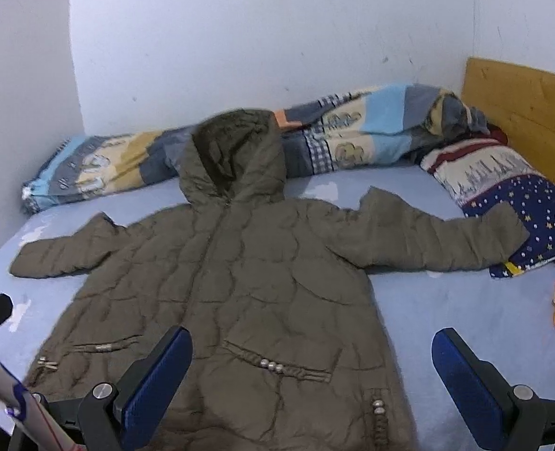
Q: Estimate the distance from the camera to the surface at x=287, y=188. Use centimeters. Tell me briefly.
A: Estimated at 78.7 cm.
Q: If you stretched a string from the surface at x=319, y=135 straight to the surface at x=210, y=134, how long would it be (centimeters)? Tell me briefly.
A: Around 33.7 cm, point to point.
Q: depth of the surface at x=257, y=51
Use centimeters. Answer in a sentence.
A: I'd say 110.2 cm.
